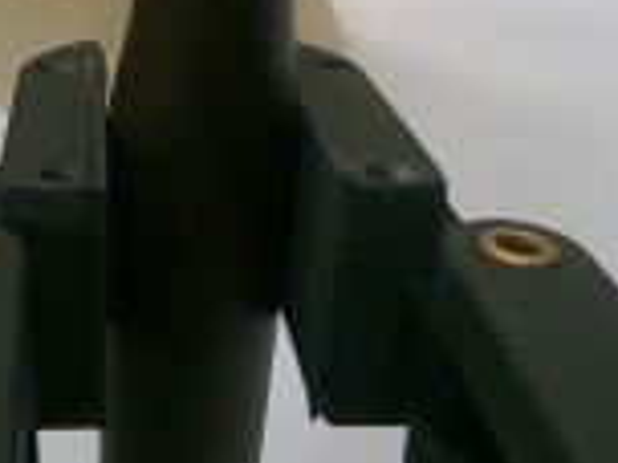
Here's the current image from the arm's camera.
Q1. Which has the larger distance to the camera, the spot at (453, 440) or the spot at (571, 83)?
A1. spot at (571, 83)

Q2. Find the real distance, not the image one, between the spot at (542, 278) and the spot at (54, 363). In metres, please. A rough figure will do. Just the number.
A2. 0.04

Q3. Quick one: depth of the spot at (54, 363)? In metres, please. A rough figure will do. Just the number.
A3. 0.08

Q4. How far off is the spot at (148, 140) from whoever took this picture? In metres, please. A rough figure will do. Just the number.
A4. 0.09

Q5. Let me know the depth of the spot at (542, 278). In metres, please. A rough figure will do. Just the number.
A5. 0.08

